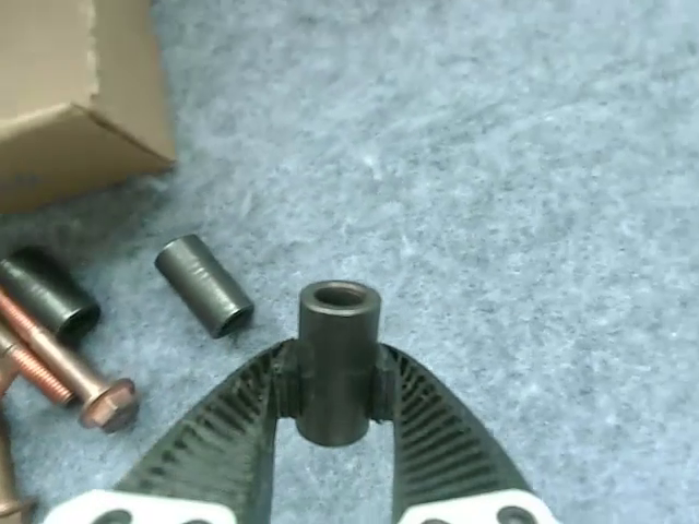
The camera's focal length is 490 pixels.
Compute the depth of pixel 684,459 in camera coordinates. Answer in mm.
approx. 153 mm
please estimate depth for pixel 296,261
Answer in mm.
approx. 175 mm
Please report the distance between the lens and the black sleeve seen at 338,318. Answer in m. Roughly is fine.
approx. 0.10 m
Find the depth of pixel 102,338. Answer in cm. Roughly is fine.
approx. 18 cm
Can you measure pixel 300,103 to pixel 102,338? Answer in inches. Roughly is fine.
approx. 4 in
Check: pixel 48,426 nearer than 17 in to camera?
yes
